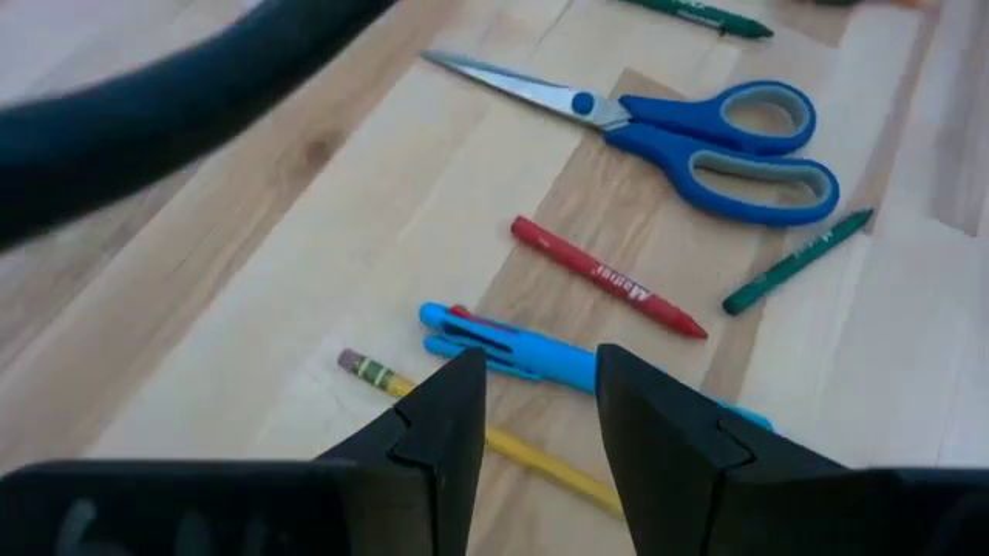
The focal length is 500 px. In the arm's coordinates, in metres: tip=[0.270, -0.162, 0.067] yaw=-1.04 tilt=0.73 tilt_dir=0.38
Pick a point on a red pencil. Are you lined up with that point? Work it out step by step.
Red pencil: at (533, 237)
Where the gripper would land if lowered straight down: (498, 412)
Offset right in the image: about 0.014 m
Offset up in the image: about 0.069 m
Image right, in the arm's axes = (cos(yaw), sin(yaw)) = (cos(-1.04), sin(-1.04)) = (0.506, -0.862)
Image up, in the arm's axes = (-sin(yaw), cos(yaw)) = (0.862, 0.506)
Move = offset right * image right + offset up * image up = 0.014 * (0.506, -0.862) + 0.069 * (0.862, 0.506) = (0.067, 0.023) m
New position = tip + move = (0.270, -0.162) + (0.067, 0.023) = (0.337, -0.139) m
Distance to move = sqrt(0.067^2 + 0.023^2) = 0.071 m
Lined up (within 0.02 m)? 0.071 >= 0.02, so no
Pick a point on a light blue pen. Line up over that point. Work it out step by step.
Light blue pen: at (530, 355)
Where the gripper would land if lowered straight down: (498, 412)
Offset right in the image: about 0.011 m
Offset up in the image: about 0.019 m
Image right, in the arm's axes = (cos(yaw), sin(yaw)) = (cos(-1.04), sin(-1.04)) = (0.506, -0.862)
Image up, in the arm's axes = (-sin(yaw), cos(yaw)) = (0.862, 0.506)
Move = offset right * image right + offset up * image up = 0.011 * (0.506, -0.862) + 0.019 * (0.862, 0.506) = (0.022, 0.000) m
New position = tip + move = (0.270, -0.162) + (0.022, 0.000) = (0.292, -0.162) m
Distance to move = sqrt(0.022^2 + 0.000^2) = 0.022 m
Lined up before moving (within 0.02 m)? 0.022 >= 0.02, so no
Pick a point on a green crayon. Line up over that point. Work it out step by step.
Green crayon: at (829, 240)
Where the gripper would land if lowered straight down: (498, 412)
Offset right in the image: about 0.141 m
Offset up in the image: about 0.072 m
Image right, in the arm's axes = (cos(yaw), sin(yaw)) = (cos(-1.04), sin(-1.04)) = (0.506, -0.862)
Image up, in the arm's axes = (-sin(yaw), cos(yaw)) = (0.862, 0.506)
Move = offset right * image right + offset up * image up = 0.141 * (0.506, -0.862) + 0.072 * (0.862, 0.506) = (0.133, -0.085) m
New position = tip + move = (0.270, -0.162) + (0.133, -0.085) = (0.403, -0.247) m
Distance to move = sqrt(0.133^2 + (-0.085)^2) = 0.158 m
Lined up before moving (within 0.02 m)? 0.158 >= 0.02, so no
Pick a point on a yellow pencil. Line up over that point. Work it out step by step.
Yellow pencil: at (362, 365)
Where the gripper would land if lowered straight down: (498, 412)
Offset right in the image: about -0.050 m
Offset up in the image: about 0.016 m
Image right, in the arm's axes = (cos(yaw), sin(yaw)) = (cos(-1.04), sin(-1.04)) = (0.506, -0.862)
Image up, in the arm's axes = (-sin(yaw), cos(yaw)) = (0.862, 0.506)
Move = offset right * image right + offset up * image up = -0.050 * (0.506, -0.862) + 0.016 * (0.862, 0.506) = (-0.012, 0.051) m
New position = tip + move = (0.270, -0.162) + (-0.012, 0.051) = (0.258, -0.111) m
Distance to move = sqrt((-0.012)^2 + 0.051^2) = 0.052 m
Lined up before moving (within 0.02 m)? 0.052 >= 0.02, so no
